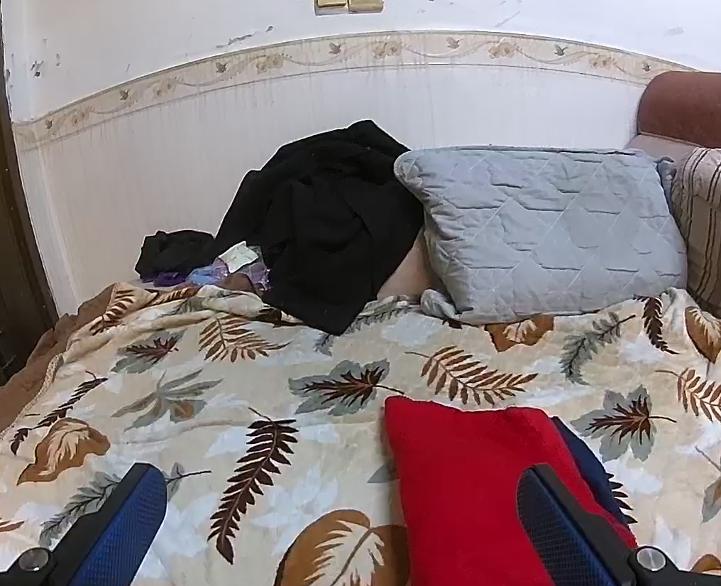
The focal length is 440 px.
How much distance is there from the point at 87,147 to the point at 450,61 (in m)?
1.045

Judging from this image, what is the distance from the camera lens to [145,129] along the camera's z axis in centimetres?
105.4

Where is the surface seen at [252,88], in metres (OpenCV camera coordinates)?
(-0.271, -0.539, 1.023)

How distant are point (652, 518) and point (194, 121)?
1.244 m

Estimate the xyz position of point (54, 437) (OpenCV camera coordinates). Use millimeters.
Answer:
(-405, 180, 449)

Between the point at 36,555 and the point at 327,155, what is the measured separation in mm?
978

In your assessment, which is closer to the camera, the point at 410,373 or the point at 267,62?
the point at 410,373

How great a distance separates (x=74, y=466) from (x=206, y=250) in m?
0.694

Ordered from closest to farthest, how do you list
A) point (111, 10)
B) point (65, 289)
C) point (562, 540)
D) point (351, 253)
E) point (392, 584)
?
point (562, 540) → point (392, 584) → point (351, 253) → point (111, 10) → point (65, 289)

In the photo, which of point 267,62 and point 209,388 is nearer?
point 209,388

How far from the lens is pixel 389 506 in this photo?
390 millimetres

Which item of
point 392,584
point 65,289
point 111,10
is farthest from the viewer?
point 65,289

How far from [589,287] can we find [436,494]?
1.765 feet

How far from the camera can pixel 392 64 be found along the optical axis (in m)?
1.000

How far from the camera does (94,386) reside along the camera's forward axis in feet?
1.998

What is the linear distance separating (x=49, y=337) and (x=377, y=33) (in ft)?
3.394

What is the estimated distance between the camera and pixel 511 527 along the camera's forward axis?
11.53 inches

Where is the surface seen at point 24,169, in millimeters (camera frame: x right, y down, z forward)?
(-1010, -416, 1001)

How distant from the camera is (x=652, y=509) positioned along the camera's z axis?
0.331 metres

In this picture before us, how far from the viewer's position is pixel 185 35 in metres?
0.958

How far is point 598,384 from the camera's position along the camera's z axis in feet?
1.800

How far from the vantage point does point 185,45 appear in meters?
0.970

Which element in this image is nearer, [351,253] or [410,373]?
[410,373]
